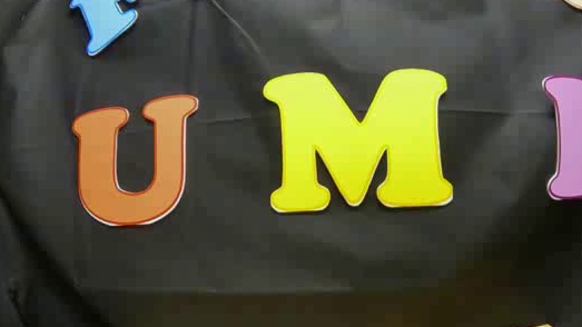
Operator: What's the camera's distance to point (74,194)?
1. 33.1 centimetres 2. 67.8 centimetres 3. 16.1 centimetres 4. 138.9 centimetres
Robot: 2.
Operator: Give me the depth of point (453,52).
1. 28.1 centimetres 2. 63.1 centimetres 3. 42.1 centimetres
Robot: 2.
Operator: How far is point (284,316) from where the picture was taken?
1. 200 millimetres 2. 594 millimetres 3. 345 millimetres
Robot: 2.
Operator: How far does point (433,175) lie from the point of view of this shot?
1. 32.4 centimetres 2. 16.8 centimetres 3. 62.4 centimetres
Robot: 3.
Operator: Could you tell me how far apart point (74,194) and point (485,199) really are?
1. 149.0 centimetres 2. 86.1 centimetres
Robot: 2.
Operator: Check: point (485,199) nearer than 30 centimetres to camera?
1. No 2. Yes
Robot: 1.
